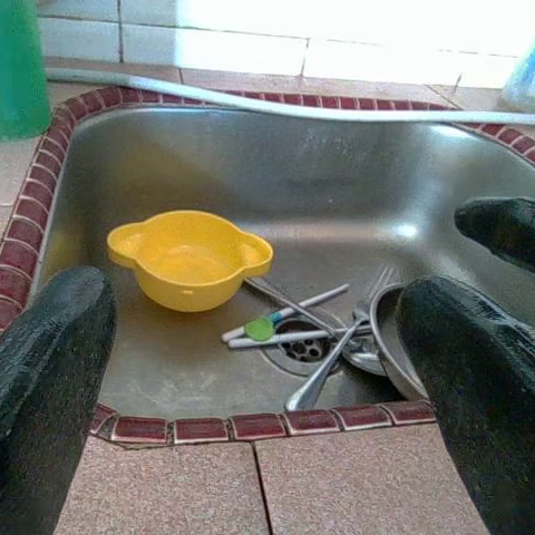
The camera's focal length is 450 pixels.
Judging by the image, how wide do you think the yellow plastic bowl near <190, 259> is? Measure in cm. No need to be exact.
~13 cm
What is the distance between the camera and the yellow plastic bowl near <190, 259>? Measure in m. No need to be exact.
~0.41 m
